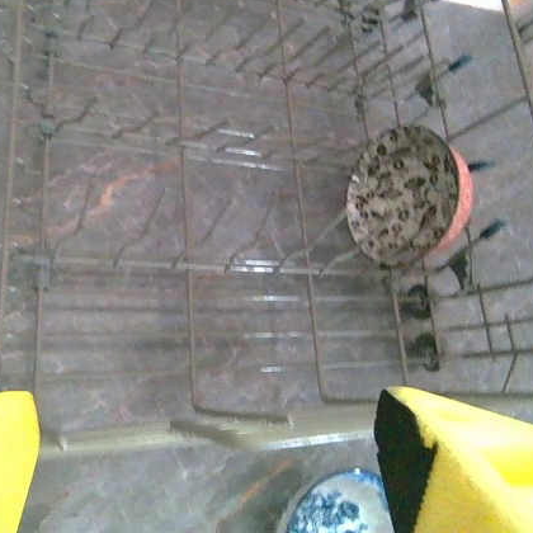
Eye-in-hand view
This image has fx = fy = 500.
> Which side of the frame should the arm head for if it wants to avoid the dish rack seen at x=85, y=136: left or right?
right
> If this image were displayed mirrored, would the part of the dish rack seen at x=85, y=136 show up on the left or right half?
right
